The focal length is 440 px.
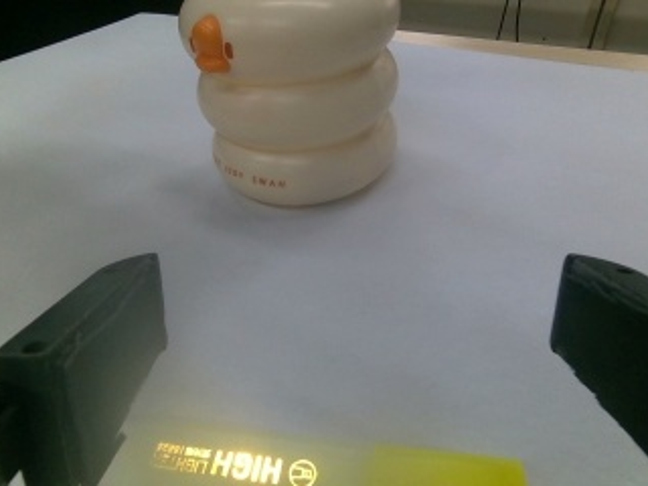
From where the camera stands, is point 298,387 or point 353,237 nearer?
point 298,387

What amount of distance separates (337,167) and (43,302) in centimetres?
14.6

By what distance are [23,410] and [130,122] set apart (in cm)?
31.4

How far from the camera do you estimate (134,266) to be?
0.278 ft

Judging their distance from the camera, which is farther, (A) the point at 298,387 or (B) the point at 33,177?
(B) the point at 33,177

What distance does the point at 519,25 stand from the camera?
1297mm

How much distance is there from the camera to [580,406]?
0.139 m

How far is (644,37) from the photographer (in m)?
1.182

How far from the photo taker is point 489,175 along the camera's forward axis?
0.785ft

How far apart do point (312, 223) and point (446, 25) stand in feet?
4.600

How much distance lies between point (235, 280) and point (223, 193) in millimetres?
71

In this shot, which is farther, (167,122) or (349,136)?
(167,122)

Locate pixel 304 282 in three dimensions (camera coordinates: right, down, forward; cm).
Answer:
(-0.8, 1.7, 18.9)

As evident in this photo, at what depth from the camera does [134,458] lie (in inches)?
5.38

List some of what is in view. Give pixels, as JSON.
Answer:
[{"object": "pale barrel", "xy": [335, 468]}]

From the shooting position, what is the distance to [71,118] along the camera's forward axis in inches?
13.62

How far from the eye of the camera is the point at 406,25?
4.744 feet

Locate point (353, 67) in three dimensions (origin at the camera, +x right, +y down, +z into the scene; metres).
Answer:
(0.013, -0.075, 0.189)
